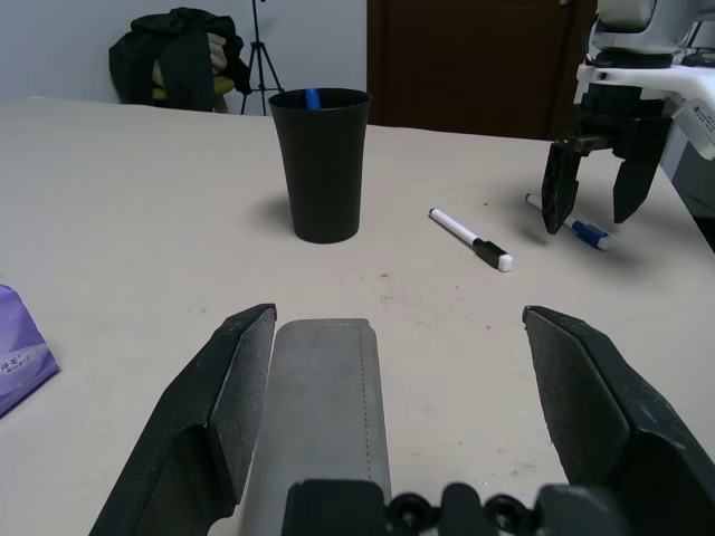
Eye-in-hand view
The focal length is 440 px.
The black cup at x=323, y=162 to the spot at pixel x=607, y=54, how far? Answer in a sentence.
distance from the black cup at x=323, y=162 to the spot at pixel x=607, y=54 is roughly 21.9 centimetres
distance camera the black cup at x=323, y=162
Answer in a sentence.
Relative to the camera, the black cup at x=323, y=162 sits at a depth of 33.5 centimetres.
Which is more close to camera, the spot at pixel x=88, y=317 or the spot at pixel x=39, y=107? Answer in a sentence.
When the spot at pixel x=88, y=317 and the spot at pixel x=39, y=107 are compared by distance to the camera, the closer is the spot at pixel x=88, y=317.
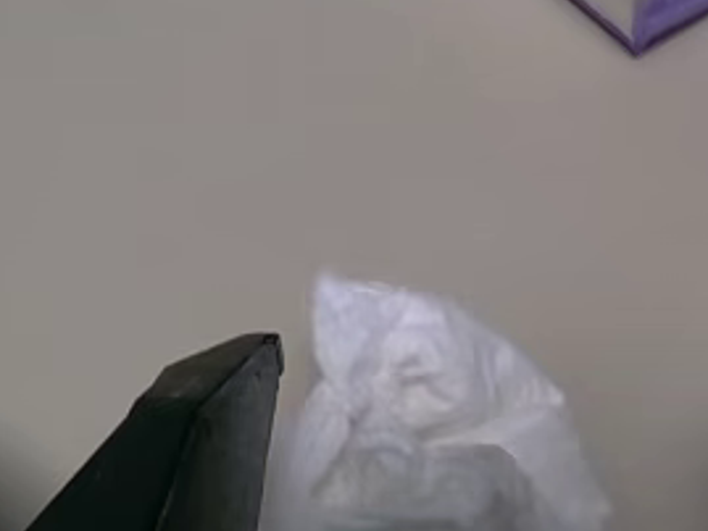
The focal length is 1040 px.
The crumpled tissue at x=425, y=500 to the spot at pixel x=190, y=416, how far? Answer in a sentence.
distance from the crumpled tissue at x=425, y=500 to the spot at pixel x=190, y=416 is roughly 5.2 centimetres
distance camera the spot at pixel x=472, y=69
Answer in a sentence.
Relative to the camera, the spot at pixel x=472, y=69 sits at a depth of 22.5 centimetres.
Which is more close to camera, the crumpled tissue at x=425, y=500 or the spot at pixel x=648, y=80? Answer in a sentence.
When the crumpled tissue at x=425, y=500 and the spot at pixel x=648, y=80 are compared by distance to the camera, the closer is the crumpled tissue at x=425, y=500.
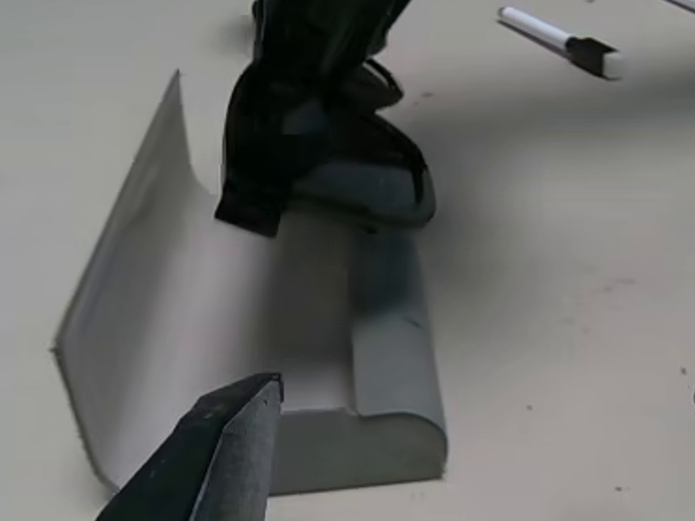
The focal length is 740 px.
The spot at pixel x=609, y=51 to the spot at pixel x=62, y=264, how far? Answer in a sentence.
distance from the spot at pixel x=609, y=51 to the spot at pixel x=62, y=264 is roughly 27.1 centimetres
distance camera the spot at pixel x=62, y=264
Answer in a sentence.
Relative to the camera, the spot at pixel x=62, y=264 sits at a depth of 27.9 centimetres.
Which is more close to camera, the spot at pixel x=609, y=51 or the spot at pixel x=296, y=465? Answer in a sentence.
When the spot at pixel x=609, y=51 and the spot at pixel x=296, y=465 are compared by distance to the camera, the closer is the spot at pixel x=296, y=465.
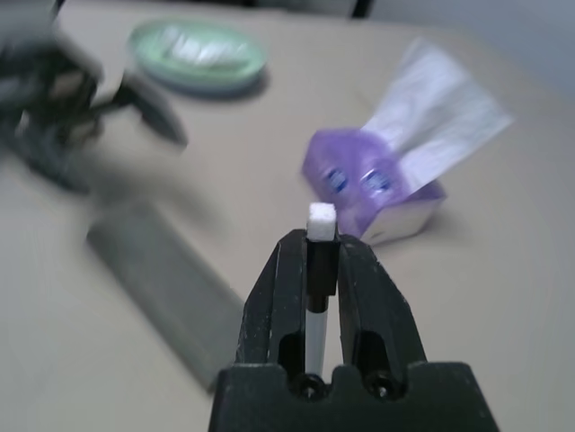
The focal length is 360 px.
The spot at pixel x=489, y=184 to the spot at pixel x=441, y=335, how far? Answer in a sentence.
distance from the spot at pixel x=489, y=184 to the spot at pixel x=441, y=335 is roughly 28.1 centimetres
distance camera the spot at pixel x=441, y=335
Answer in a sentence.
Relative to the camera, the spot at pixel x=441, y=335 sits at a depth of 30.8 centimetres.
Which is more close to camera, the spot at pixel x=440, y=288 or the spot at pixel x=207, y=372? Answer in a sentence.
When the spot at pixel x=440, y=288 and the spot at pixel x=207, y=372 are compared by distance to the camera, the closer is the spot at pixel x=207, y=372.
